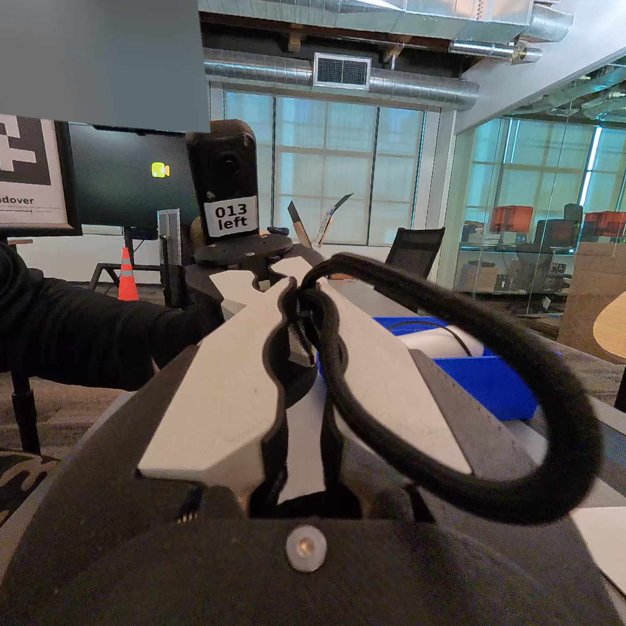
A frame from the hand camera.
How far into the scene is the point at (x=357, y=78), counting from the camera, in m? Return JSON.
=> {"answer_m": 4.102}
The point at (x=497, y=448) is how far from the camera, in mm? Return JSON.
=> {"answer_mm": 69}
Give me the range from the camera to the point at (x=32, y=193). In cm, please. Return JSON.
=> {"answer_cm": 61.5}
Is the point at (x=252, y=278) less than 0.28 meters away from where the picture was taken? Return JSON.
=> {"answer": true}
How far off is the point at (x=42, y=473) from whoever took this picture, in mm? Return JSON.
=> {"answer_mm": 359}
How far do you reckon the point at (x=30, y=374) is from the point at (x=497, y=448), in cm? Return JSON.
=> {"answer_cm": 44.0}
